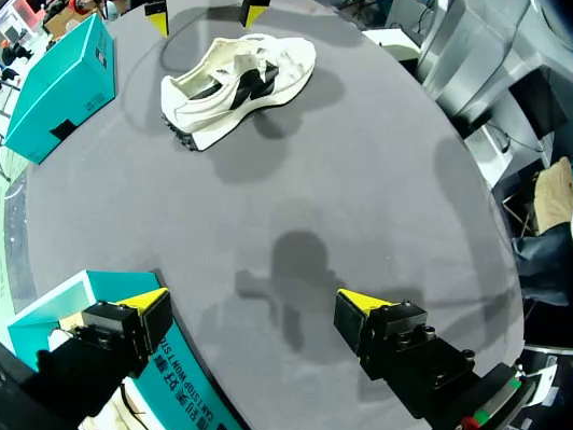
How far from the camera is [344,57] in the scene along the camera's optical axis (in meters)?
0.387

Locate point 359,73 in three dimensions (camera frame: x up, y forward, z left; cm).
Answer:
(27.9, 37.7, -15.2)

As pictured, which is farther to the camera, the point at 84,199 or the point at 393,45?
the point at 393,45

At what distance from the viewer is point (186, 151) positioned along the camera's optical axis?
0.325 metres

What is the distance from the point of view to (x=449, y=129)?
1.180 ft

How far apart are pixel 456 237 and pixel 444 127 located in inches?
8.70

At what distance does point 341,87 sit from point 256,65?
174 mm

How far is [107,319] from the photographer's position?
0.051 meters

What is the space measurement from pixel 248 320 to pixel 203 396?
0.413 ft

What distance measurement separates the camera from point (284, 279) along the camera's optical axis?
29.0 centimetres

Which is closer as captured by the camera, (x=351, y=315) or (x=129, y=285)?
(x=351, y=315)

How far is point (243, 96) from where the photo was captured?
0.289 metres

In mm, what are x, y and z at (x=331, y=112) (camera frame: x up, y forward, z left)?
(170, 350, -78)

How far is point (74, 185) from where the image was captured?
30.3 cm

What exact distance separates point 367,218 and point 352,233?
3.2cm

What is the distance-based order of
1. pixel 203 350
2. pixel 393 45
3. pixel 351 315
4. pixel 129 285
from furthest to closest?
pixel 393 45
pixel 203 350
pixel 129 285
pixel 351 315

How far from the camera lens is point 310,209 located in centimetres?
31.2

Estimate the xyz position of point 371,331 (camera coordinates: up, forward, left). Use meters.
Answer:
(-0.046, 0.077, -0.034)

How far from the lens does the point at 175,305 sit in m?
0.273

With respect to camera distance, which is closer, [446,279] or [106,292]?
[106,292]

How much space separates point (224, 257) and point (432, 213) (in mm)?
328

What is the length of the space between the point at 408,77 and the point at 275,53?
0.319m

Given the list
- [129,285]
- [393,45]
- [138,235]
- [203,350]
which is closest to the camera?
[129,285]
